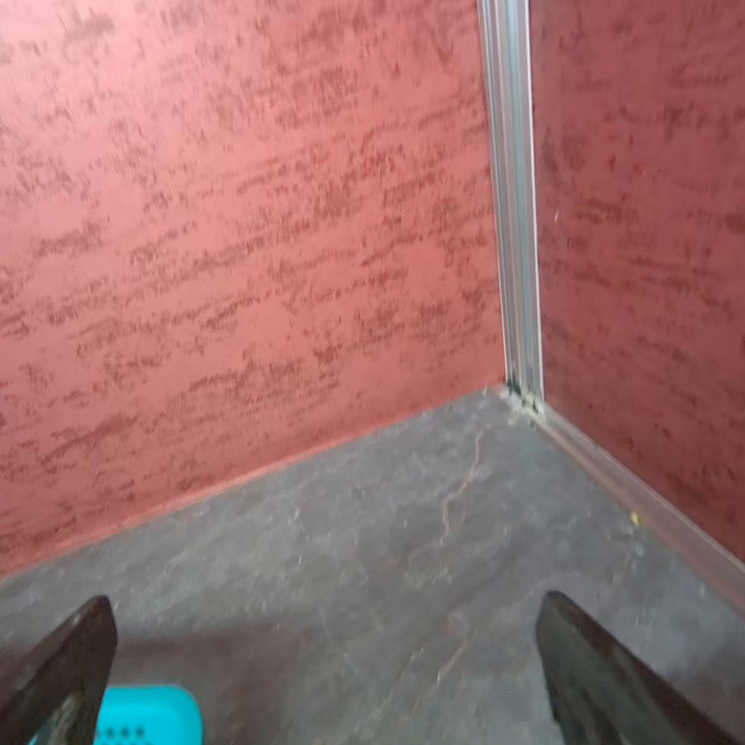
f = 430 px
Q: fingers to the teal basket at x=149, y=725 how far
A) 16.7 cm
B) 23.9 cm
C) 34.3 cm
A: B
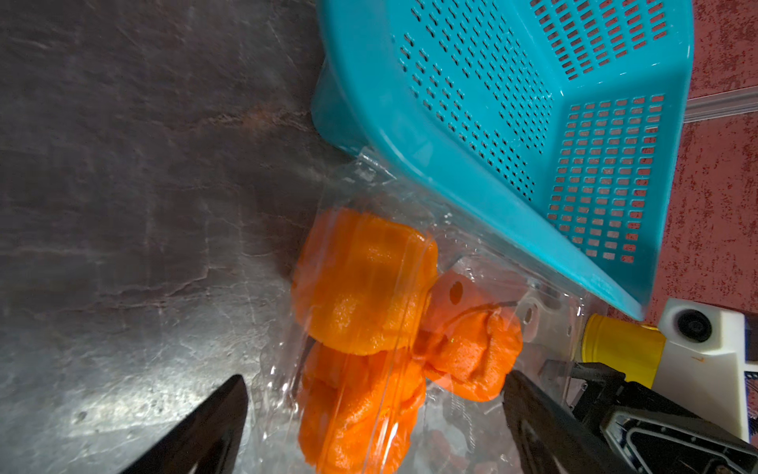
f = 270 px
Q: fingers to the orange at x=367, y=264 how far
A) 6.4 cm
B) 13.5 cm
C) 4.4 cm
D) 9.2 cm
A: C
